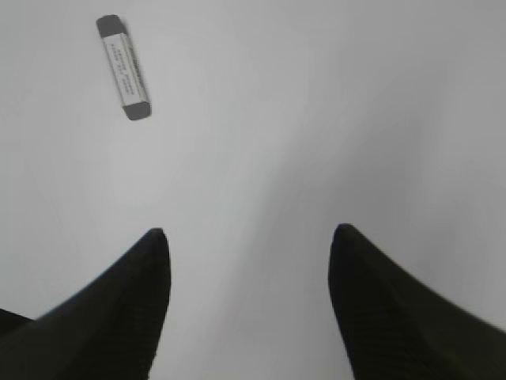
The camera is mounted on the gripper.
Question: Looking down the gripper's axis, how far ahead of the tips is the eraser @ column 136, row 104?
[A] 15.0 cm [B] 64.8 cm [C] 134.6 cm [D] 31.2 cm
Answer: A

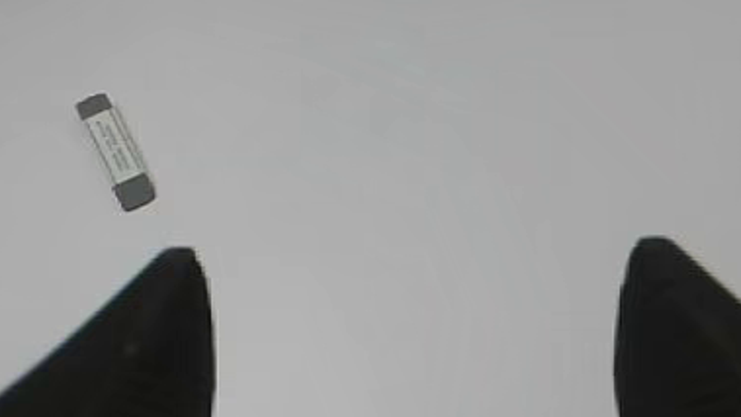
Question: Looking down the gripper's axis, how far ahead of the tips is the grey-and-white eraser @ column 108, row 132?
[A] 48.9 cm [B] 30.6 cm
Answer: B

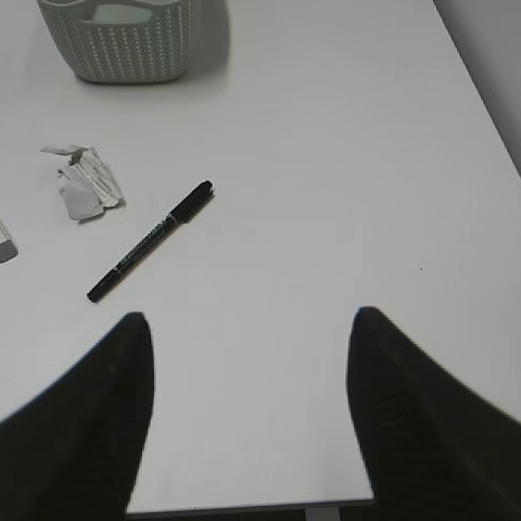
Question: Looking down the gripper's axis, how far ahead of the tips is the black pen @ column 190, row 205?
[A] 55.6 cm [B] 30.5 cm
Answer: B

